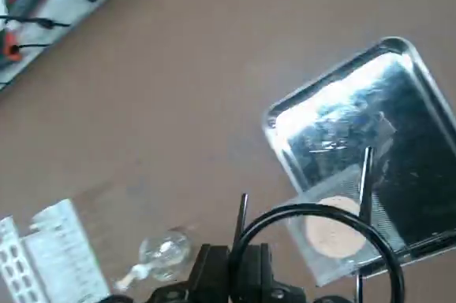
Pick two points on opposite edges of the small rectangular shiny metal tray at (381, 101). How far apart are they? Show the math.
Physical span ≈ 26.5 cm
Edges: (328, 73), (435, 253)
Span in the image = √((435 - 328)² + (253 - 73)²) = 209 px
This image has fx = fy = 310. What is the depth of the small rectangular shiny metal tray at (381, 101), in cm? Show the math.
Distance from the camera = focal length · physical span / span in the image = 310 · 26.5 / 209 = 39.3 cm
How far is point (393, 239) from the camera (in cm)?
40.0
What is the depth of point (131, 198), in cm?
54.1
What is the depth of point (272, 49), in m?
0.421
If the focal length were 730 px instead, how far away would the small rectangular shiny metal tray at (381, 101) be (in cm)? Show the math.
Distance from the camera = focal length · physical span / span in the image = 730 · 26.5 / 209 = 92.6 cm
